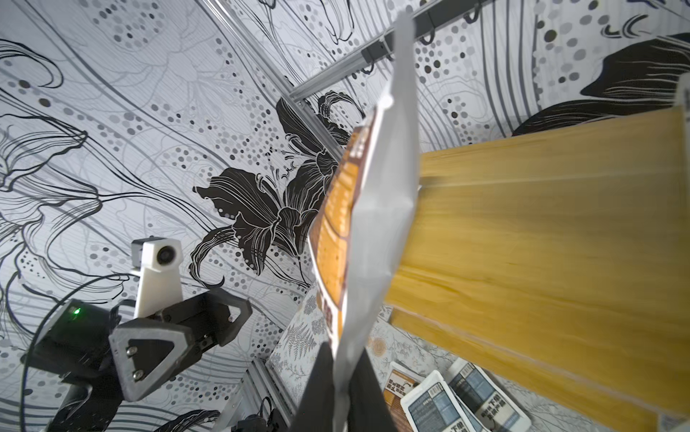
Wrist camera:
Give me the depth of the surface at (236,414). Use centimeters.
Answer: Around 76.0 cm
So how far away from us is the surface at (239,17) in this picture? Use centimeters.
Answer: Around 66.0 cm
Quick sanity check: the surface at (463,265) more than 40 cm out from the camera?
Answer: No
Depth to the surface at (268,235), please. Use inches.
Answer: Around 32.6 in
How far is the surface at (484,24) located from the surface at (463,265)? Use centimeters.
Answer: Around 38.8 cm
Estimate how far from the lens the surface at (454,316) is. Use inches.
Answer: Around 7.7 in
